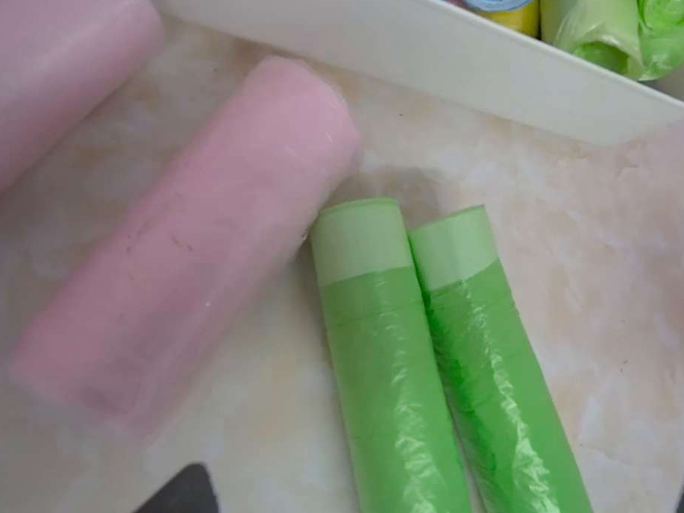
Estimate how far from the lens point (283, 94) is.
Answer: 19.4 cm.
Estimate how far from the lens point (281, 480) is.
Answer: 21.2 cm.
Estimate how far from the lens point (602, 1) is.
Answer: 20.3 cm.
Estimate how far from the lens point (247, 127) is.
Answer: 18.8 cm.
Estimate how far from the lens point (339, 164) is.
Answer: 20.3 cm.
Estimate how far from the lens point (667, 415) is.
Answer: 27.9 cm.
What distance is point (10, 146) from the camera at?
Answer: 17.5 cm.
